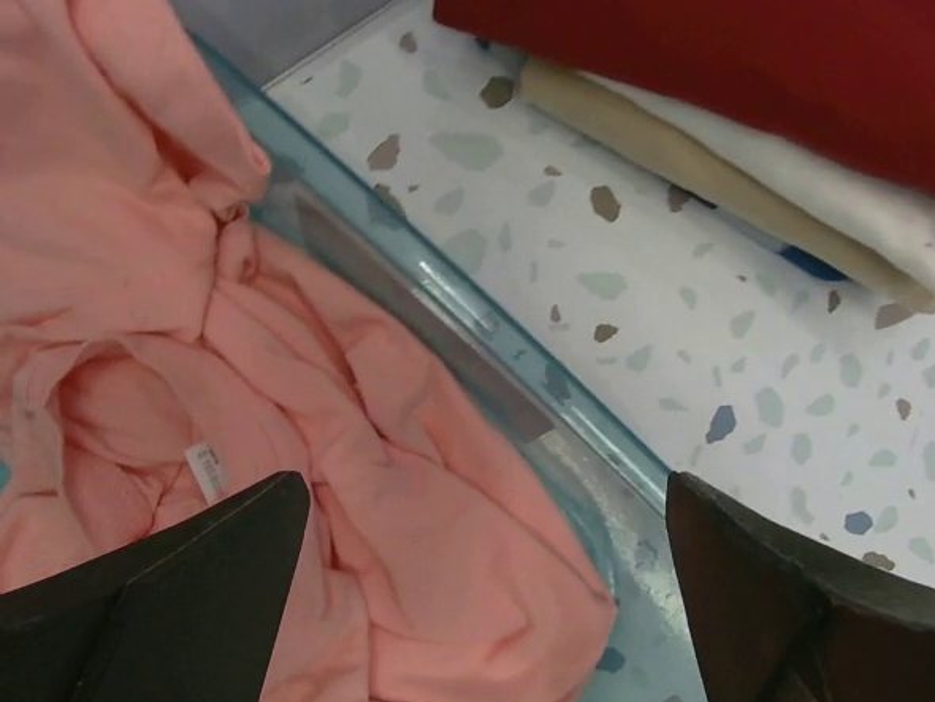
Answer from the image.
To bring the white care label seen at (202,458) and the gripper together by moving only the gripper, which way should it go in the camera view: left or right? Left.
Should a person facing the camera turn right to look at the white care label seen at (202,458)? Yes.
